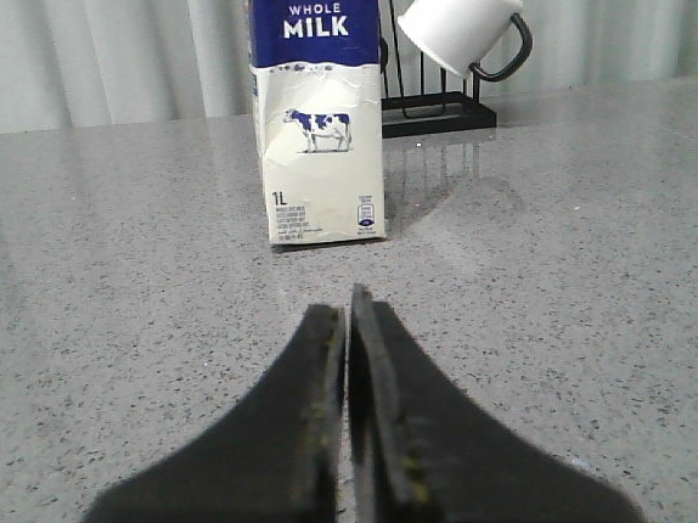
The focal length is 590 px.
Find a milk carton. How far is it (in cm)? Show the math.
Location: (317, 85)
Edges: (253, 93), (379, 85)
Size in the image = √((379 − 253)² + (93 − 85)²) = 126 px
Physical size ≈ 7.2 cm
Depth = focal length × physical size / size in the image = 590 × 7.2 / 126 = 33.7 cm
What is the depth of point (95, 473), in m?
0.21
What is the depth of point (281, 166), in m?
0.35
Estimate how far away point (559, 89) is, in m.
0.76
